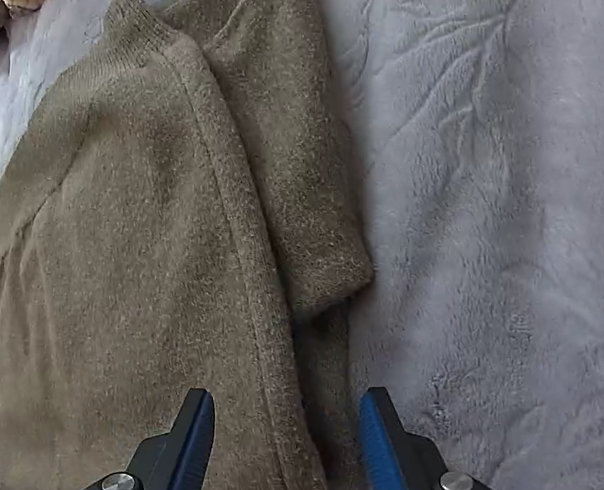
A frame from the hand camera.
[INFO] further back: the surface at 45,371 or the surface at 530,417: The surface at 45,371.
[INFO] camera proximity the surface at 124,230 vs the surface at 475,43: The surface at 475,43.
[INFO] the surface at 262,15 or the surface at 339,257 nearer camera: The surface at 339,257.
